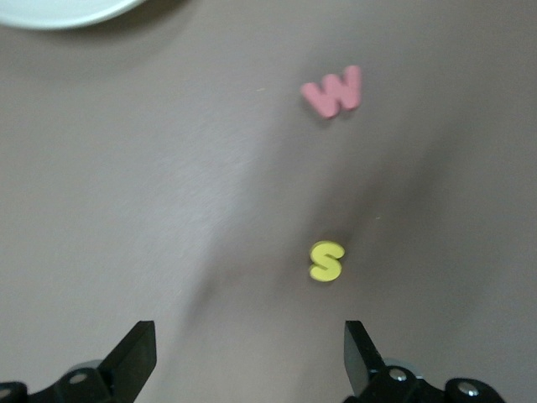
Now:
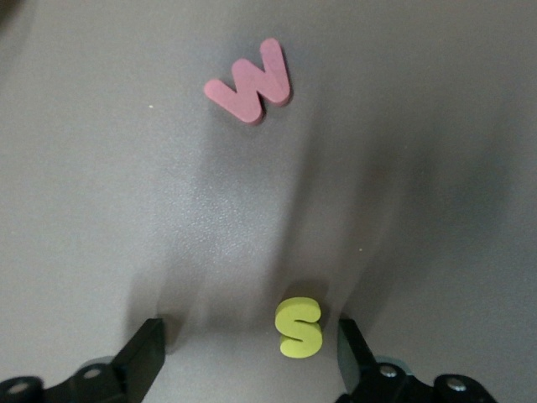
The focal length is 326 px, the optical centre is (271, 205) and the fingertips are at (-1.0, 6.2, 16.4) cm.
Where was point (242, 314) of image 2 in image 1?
[283, 250]
